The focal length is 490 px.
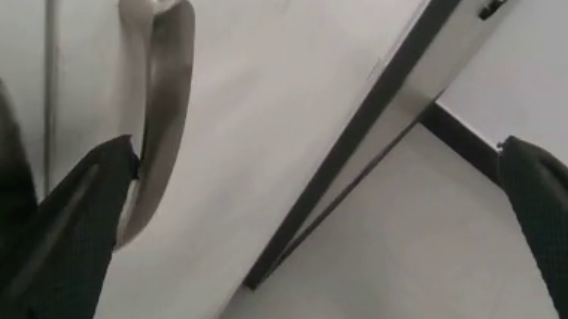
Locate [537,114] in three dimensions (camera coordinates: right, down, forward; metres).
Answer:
(0.637, -0.114, 1.219)

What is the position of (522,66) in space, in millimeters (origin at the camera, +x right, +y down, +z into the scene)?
(584, -228, 1190)

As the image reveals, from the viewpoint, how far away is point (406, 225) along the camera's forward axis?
46.06 inches

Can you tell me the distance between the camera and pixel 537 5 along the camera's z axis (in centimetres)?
110.3

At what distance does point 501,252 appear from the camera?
1262 millimetres

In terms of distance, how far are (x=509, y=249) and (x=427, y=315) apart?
384mm

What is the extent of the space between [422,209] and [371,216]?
6.78 inches

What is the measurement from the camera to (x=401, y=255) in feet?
3.65

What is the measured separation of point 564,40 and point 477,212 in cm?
48.0

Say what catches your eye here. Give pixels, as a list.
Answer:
- metal door handle [160, 90]

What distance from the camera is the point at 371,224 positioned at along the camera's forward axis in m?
1.12

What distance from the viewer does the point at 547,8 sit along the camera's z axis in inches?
43.59

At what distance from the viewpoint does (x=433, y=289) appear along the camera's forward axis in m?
1.09

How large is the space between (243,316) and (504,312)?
656 mm

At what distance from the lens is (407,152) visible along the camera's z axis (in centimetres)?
132.5
